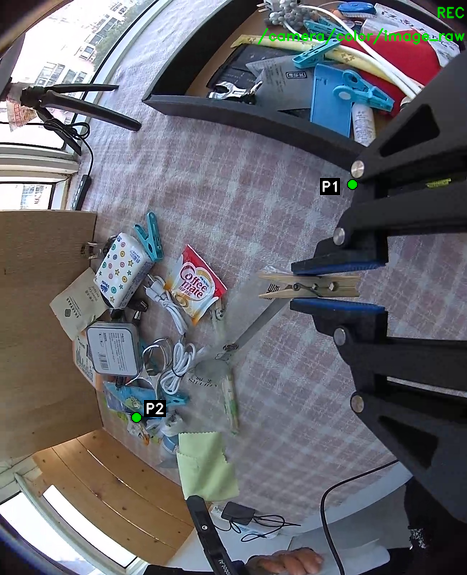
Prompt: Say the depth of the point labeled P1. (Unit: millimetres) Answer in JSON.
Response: {"result_mm": 156}

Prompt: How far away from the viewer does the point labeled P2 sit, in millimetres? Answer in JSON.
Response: {"result_mm": 282}

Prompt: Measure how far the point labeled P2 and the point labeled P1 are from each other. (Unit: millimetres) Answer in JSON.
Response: {"result_mm": 416}

